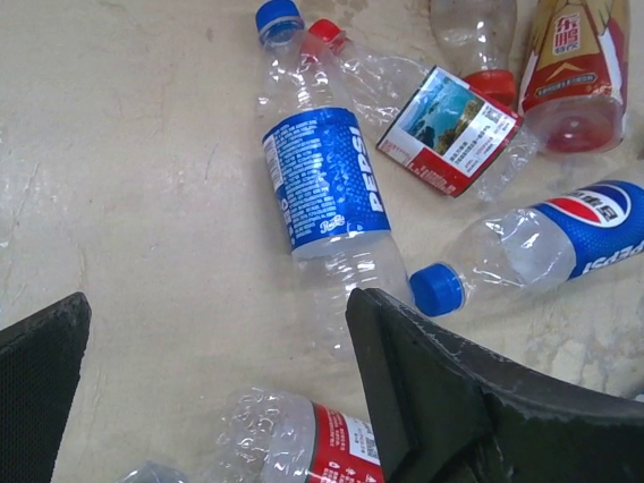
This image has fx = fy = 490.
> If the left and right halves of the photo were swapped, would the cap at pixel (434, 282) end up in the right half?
No.
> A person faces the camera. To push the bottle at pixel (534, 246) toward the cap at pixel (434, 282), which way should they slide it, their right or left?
Right.
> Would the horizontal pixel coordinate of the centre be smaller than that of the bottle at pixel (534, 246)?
Yes.
